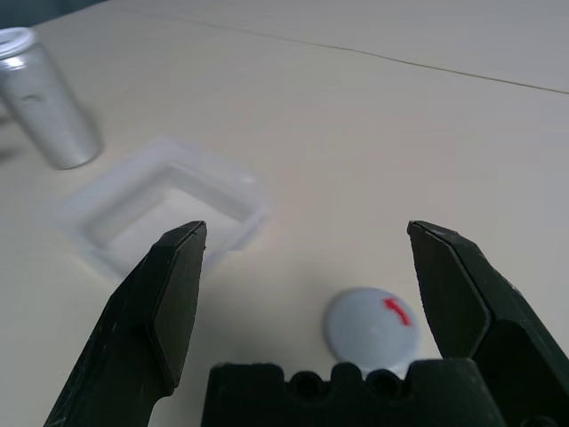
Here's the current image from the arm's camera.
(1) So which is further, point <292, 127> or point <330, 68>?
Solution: Point <330, 68> is the farther one.
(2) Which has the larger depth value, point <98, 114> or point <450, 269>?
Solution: Point <98, 114> sits farther back.
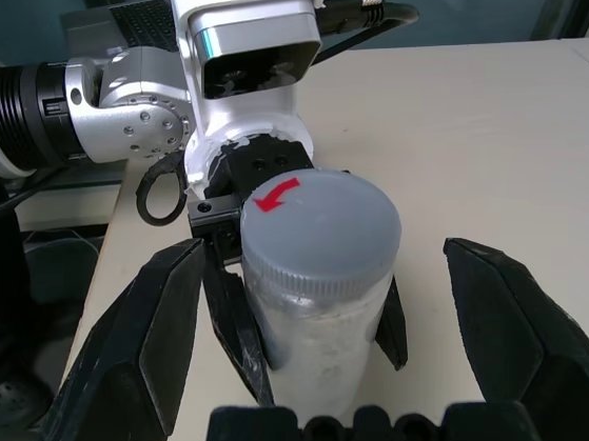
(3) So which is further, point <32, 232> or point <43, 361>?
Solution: Point <32, 232> is the farther one.
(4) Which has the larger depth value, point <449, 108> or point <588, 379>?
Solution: Point <449, 108> sits farther back.
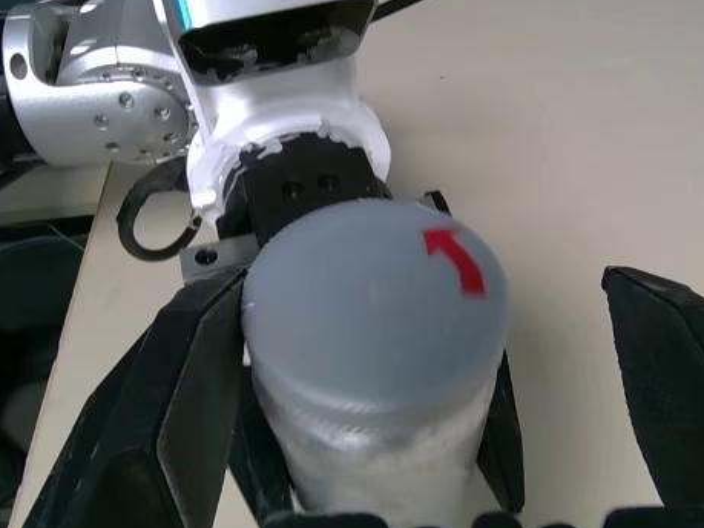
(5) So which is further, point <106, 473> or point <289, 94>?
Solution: Point <289, 94> is the farther one.
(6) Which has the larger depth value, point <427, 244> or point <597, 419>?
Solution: Point <597, 419> sits farther back.
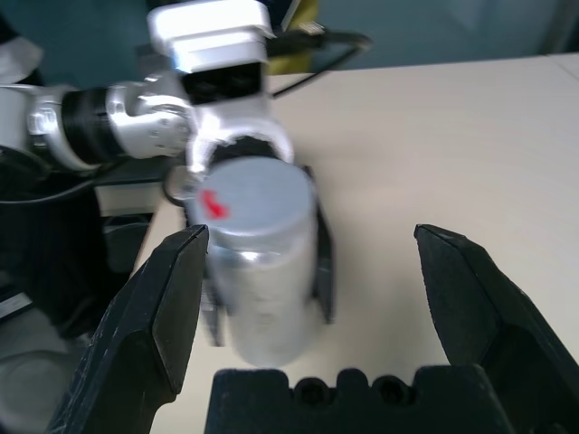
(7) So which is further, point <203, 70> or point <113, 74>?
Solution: Point <113, 74> is the farther one.
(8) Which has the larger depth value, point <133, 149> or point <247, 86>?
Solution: Point <133, 149> sits farther back.
